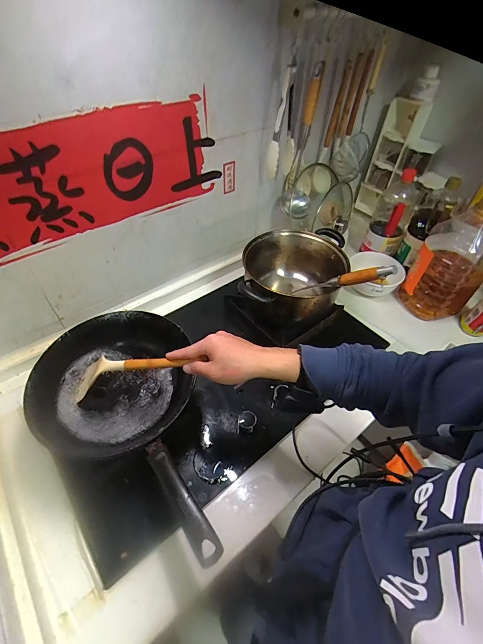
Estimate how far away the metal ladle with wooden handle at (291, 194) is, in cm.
79.8
